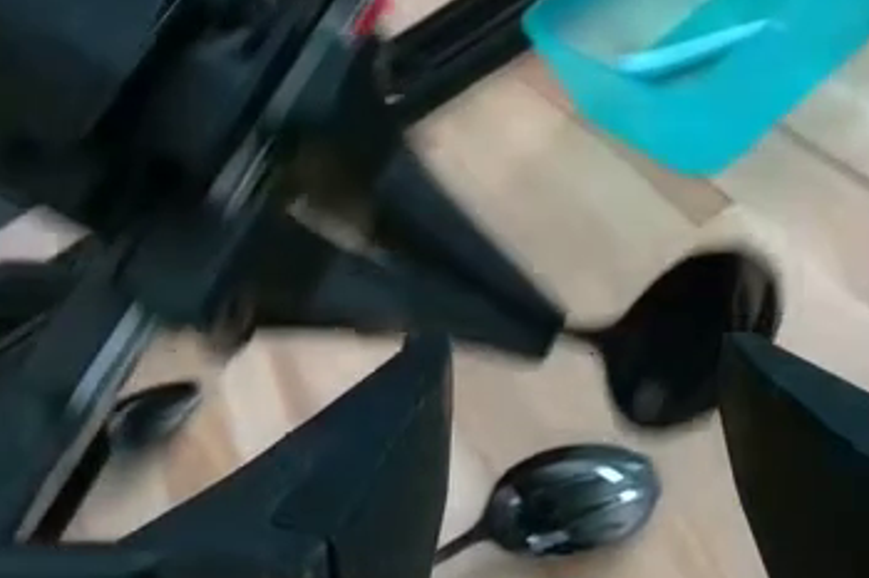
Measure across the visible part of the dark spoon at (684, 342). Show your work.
Physical size: about 4.0 cm
Edges: (609, 388), (779, 285)
Size in pixels = sqrt((779 - 609)^2 + (388 - 285)^2) = 199 px
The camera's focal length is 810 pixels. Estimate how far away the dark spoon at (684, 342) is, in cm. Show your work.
Depth = focal length * physical size / size in pixels = 810 * 4.0 / 199 = 16.3 cm
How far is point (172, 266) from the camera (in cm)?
15.6
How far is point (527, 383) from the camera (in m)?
0.362
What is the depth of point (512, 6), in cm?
55.1
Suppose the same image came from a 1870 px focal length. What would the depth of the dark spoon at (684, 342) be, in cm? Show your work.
Depth = focal length * physical size / size in pixels = 1870 * 4.0 / 199 = 37.6 cm
